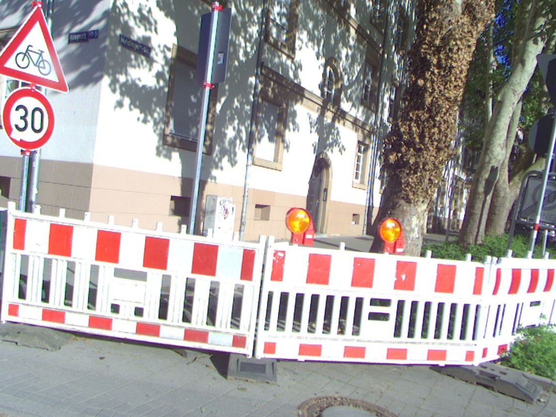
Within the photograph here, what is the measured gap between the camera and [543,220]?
22.0 feet

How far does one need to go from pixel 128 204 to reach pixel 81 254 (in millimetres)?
5555

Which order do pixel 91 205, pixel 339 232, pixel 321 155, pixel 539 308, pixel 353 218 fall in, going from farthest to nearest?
pixel 353 218
pixel 339 232
pixel 321 155
pixel 91 205
pixel 539 308

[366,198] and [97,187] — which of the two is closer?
[97,187]

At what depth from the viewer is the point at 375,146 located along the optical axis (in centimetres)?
2119

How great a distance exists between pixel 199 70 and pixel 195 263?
171 cm

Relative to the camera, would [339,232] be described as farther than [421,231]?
Yes

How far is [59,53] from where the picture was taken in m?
4.98

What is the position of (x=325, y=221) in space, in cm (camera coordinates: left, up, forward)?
(-170, -46, 1752)

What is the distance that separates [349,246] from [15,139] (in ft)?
40.0

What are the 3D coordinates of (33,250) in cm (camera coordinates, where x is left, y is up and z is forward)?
(205, -34, 401)

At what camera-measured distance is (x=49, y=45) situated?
4795 millimetres

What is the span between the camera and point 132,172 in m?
9.34

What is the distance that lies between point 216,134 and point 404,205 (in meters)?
6.17

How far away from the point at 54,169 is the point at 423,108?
22.2 feet

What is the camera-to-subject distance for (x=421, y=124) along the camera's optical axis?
6309mm

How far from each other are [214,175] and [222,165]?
37 cm

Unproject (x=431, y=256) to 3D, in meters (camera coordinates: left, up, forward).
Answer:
(-3.62, -1.08, 11.56)

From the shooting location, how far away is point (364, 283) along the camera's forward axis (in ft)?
13.8

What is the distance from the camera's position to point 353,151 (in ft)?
62.2

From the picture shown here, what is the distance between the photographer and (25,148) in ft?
15.4

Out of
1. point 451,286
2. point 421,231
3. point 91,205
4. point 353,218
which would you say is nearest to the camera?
point 451,286

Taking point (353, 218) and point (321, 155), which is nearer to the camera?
point (321, 155)
